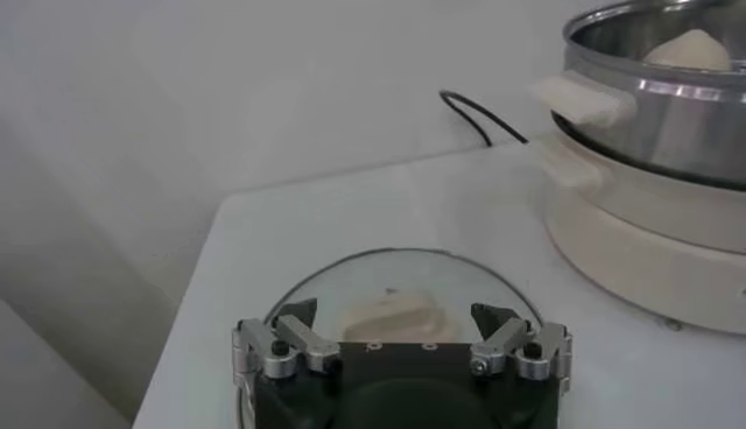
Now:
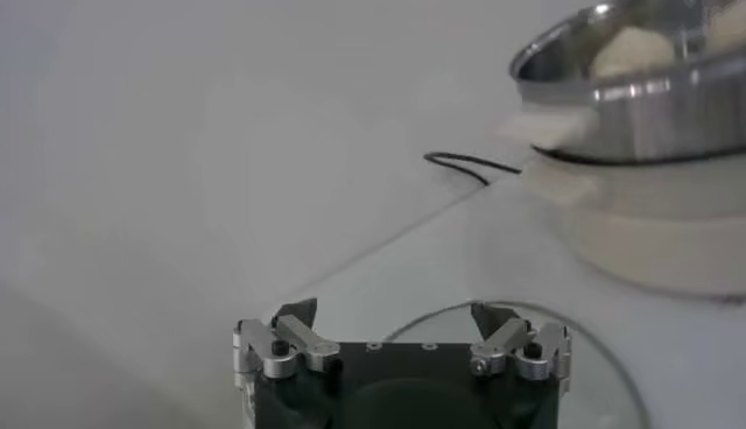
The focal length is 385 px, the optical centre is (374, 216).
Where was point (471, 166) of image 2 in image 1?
[482, 119]
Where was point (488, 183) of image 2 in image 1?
[491, 144]
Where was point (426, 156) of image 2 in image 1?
[440, 93]
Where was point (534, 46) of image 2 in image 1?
[598, 14]
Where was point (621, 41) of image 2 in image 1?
[685, 40]
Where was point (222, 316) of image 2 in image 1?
[188, 185]
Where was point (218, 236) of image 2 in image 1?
[206, 102]
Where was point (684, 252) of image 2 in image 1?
[651, 264]
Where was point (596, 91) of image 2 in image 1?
[643, 80]
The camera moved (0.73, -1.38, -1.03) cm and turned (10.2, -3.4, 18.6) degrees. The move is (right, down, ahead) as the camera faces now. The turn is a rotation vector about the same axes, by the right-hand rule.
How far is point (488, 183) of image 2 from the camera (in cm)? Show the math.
Match in image 1: (491, 144)
Lens distortion: small
Corrected for the turn = (491, 144) rotated by (-10.2, 3.4, -18.6) degrees = (495, 175)
Parallax in y = 175 - 183 = -8 px, too small to triangulate
Depth ~ 64.1 cm
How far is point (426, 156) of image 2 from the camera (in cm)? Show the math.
Match in image 1: (440, 93)
Lens distortion: small
Corrected for the turn = (440, 93) rotated by (-10.2, 3.4, -18.6) degrees = (429, 146)
Parallax in y = 146 - 156 = -10 px
Pixels from centre = 146 - 216 = -70 px
Depth = (focal length * move down - pixels from centre * move ahead) / parallax = (385 * (-1.38) - (-70) * (-1.03)) / (-10) = (-531.3 - 72.1) / (-10) = -603.4 / (-10) = 60.3 cm
